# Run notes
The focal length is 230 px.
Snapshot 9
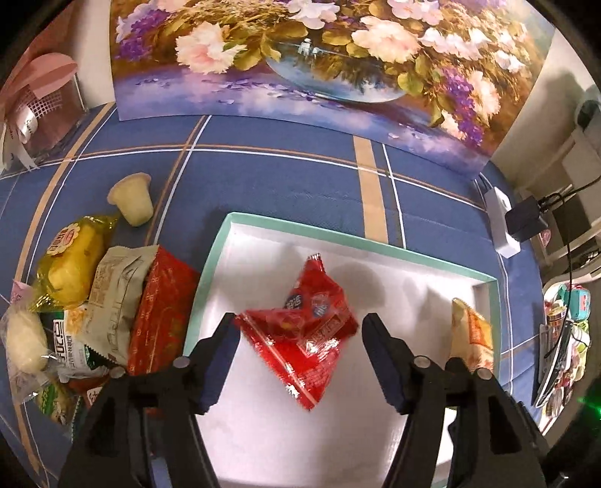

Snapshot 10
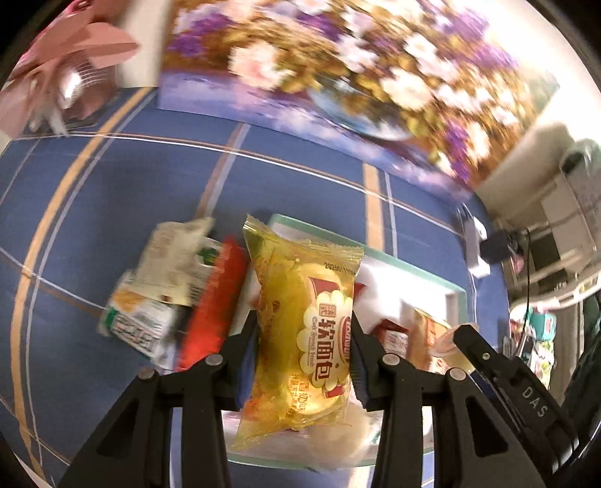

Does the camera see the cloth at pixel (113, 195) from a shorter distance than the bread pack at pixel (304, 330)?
no

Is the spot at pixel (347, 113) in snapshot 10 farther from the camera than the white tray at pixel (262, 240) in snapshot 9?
yes

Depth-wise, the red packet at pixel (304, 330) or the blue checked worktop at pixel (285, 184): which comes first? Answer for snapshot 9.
the red packet

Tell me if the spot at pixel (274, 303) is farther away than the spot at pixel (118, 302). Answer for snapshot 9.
yes

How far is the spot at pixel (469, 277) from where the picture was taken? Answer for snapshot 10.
33.6 cm

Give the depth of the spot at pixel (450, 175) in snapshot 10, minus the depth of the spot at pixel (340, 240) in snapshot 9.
15.4 cm

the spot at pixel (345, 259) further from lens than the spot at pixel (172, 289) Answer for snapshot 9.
yes

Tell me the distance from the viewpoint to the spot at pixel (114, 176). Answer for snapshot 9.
19.2 cm

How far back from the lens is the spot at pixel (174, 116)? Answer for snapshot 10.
26.8 cm

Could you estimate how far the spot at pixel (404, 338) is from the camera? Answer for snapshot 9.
18.2 cm

